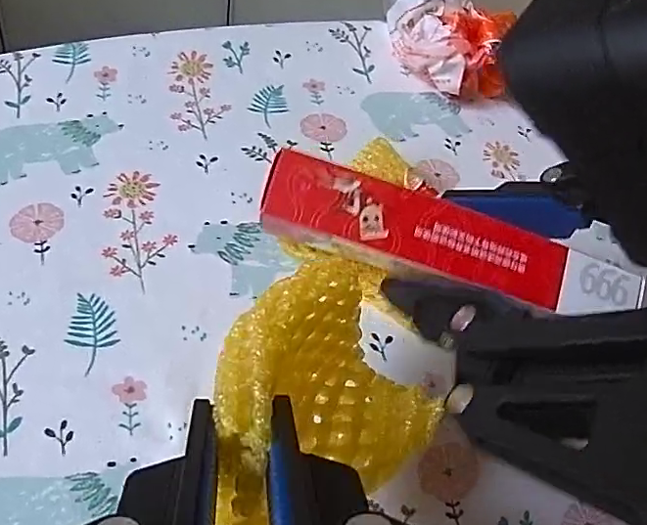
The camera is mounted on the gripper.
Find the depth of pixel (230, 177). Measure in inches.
10.0 inches
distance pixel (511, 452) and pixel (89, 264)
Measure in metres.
0.164 metres
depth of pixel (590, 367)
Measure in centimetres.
13.5 centimetres
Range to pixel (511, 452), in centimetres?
12.6 centimetres
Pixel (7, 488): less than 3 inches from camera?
no
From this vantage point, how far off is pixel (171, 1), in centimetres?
94.4 centimetres
